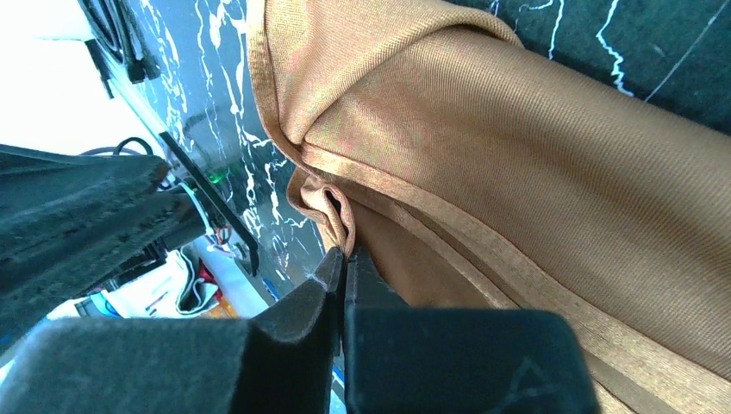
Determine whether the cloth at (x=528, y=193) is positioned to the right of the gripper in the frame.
yes
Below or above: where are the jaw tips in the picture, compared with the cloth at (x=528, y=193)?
below
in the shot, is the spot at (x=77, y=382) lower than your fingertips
yes
